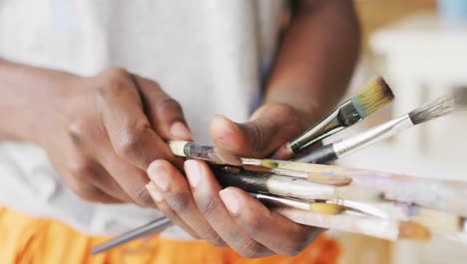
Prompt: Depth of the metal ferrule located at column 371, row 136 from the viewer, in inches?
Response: 22.8 inches.

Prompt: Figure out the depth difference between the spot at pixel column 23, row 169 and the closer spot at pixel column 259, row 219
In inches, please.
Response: 7.4 inches.

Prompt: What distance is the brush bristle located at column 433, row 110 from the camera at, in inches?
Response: 21.5 inches.

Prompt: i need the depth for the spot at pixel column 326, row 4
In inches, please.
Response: 33.5 inches.

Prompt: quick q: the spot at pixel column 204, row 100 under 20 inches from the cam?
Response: No.

